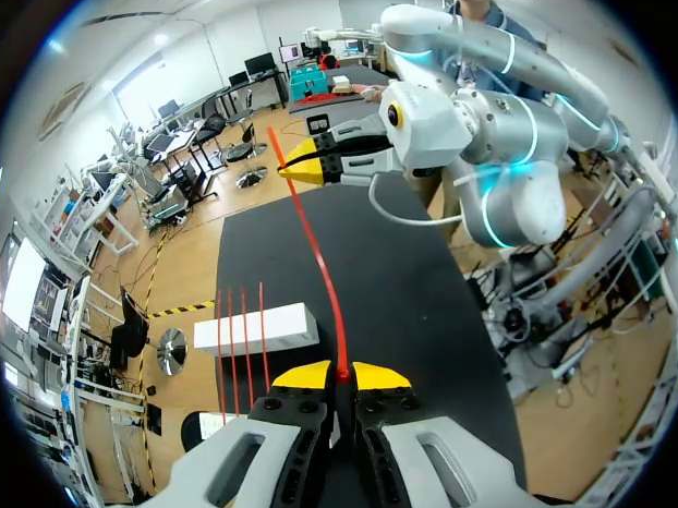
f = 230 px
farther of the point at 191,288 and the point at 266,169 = point at 266,169
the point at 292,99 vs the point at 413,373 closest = point at 413,373
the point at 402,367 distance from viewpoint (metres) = 0.45
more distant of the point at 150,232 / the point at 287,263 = point at 150,232
